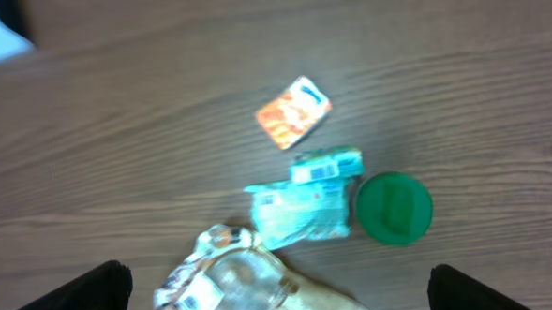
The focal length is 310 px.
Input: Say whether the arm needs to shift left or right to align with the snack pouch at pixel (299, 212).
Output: Right.
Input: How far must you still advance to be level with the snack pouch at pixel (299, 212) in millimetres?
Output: About 219 mm.
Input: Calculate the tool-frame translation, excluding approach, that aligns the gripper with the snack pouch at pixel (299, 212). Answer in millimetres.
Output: 15 mm right, 117 mm down.
